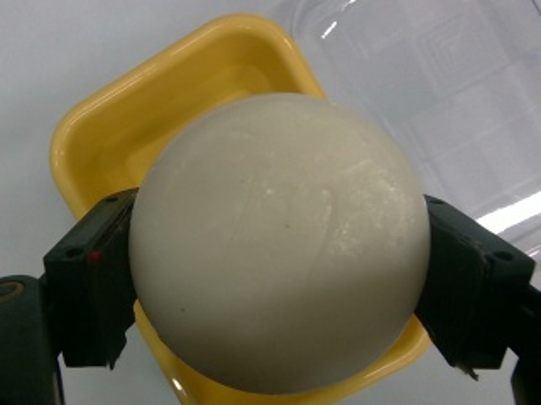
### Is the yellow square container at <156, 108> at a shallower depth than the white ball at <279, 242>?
no

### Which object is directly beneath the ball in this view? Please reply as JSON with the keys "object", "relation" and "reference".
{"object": "tray", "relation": "under", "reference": "ball"}

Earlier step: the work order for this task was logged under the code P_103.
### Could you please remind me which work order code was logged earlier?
P_103

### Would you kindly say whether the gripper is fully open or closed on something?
The gripper is closed on the ball.

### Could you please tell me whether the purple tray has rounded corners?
The tray is yellow, with rounded corners.

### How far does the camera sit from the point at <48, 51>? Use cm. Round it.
15 cm

